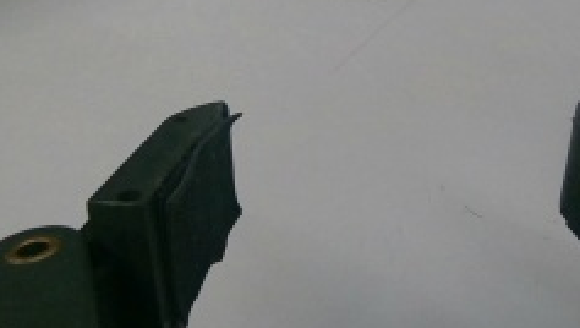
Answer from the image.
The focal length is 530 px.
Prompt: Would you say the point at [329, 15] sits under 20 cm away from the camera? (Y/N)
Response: N.

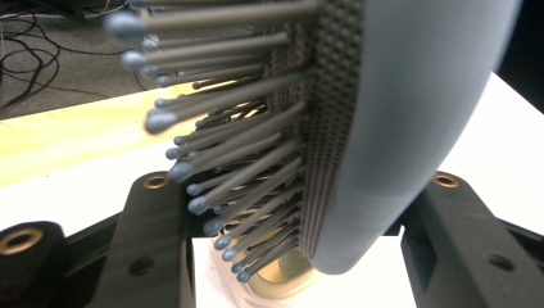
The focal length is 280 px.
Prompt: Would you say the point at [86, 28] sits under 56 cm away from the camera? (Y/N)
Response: N.

